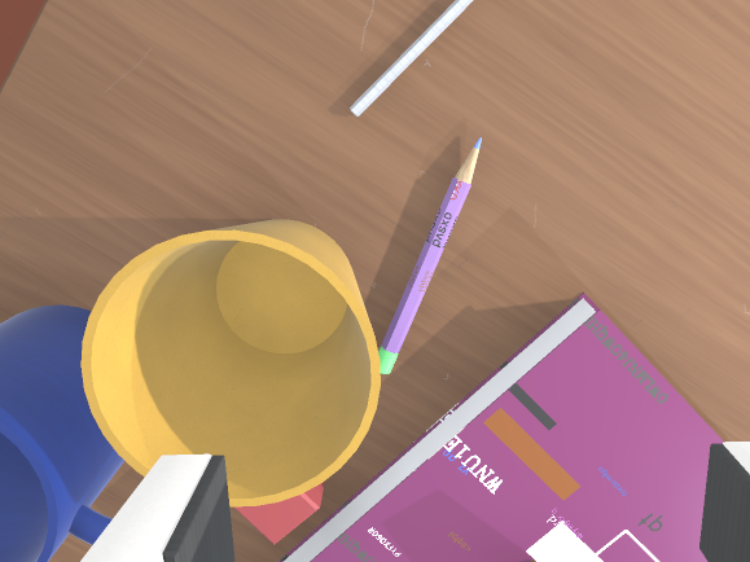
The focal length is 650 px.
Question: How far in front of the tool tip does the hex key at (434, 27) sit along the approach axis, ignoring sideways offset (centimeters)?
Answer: The hex key at (434, 27): 17.9 cm.

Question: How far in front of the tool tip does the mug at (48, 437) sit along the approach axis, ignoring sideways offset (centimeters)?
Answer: The mug at (48, 437): 9.9 cm.

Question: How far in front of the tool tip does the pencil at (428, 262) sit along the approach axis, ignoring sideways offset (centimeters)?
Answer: The pencil at (428, 262): 17.3 cm.

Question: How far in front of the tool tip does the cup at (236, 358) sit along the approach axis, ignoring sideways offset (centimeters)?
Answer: The cup at (236, 358): 16.1 cm.

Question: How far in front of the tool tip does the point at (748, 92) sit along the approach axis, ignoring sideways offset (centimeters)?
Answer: The point at (748, 92): 18.3 cm.

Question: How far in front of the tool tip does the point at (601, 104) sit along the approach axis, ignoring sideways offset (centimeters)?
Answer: The point at (601, 104): 18.3 cm.

